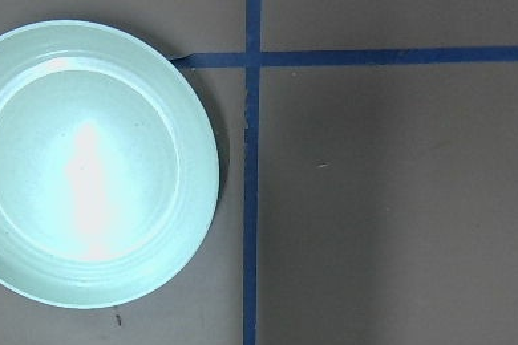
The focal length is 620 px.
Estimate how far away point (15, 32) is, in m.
0.393
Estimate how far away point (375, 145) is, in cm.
43.5
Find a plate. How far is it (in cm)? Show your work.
Position in the image: (76, 161)
Endpoints: (75, 21), (75, 307)
Span in pixels = 307 - 21 = 286 px
Physical span ≈ 19.4 cm
Depth = focal length * physical span / span in pixels = 620 * 19.4 / 286 = 42.1 cm
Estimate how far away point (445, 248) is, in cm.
45.7
